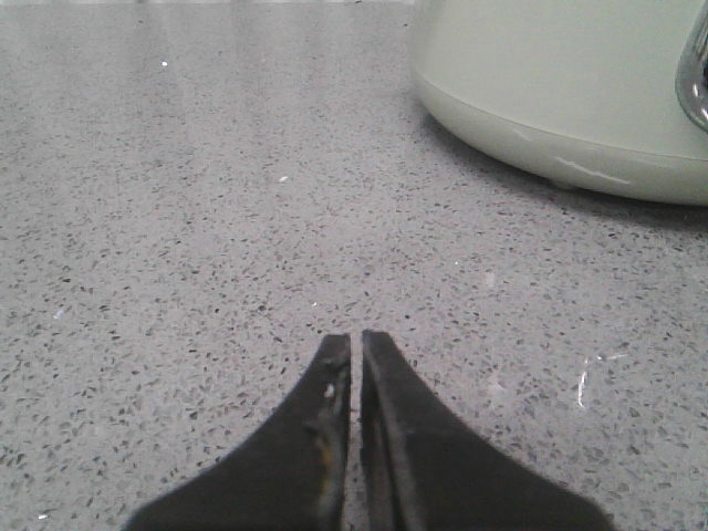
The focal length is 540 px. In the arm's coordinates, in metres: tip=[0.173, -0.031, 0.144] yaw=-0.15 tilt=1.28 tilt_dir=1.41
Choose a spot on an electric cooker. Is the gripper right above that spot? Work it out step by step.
Electric cooker: pixel (575, 100)
Going straight down, the gripper lands at: (340, 497)
Offset right in the picture ≈ 0.089 m
Offset up in the picture ≈ 0.139 m
Picture right, in the arm's axes = (cos(yaw), sin(yaw)) = (cos(-0.15), sin(-0.15)) = (0.989, -0.149)
Picture up, in the arm's axes = (-sin(yaw), cos(yaw)) = (0.149, 0.989)
Move = offset right · picture right + offset up · picture up = 0.089 · (0.989, -0.149) + 0.139 · (0.149, 0.989) = (0.109, 0.124) m
Goal = tip + move = (0.173, -0.031) + (0.109, 0.124) = (0.282, 0.093) m
Distance to move = √(0.109² + 0.124²) = 0.165 m
Lined up (within 0.02 m)? 0.165 ≥ 0.02, so no
